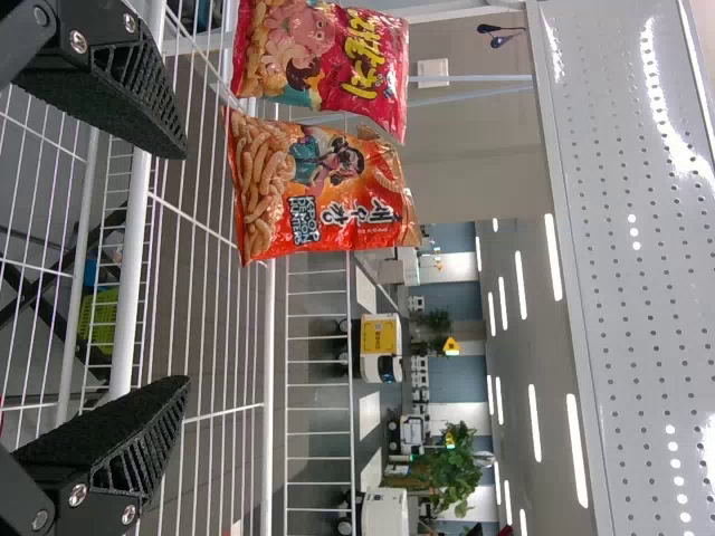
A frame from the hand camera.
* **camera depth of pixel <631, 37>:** 21 inches
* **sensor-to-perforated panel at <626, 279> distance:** 19 inches
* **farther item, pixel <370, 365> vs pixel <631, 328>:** pixel <370, 365>
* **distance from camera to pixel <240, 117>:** 18 inches
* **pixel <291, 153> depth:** 18 inches
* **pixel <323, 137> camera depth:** 18 inches
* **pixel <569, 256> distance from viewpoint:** 19 inches
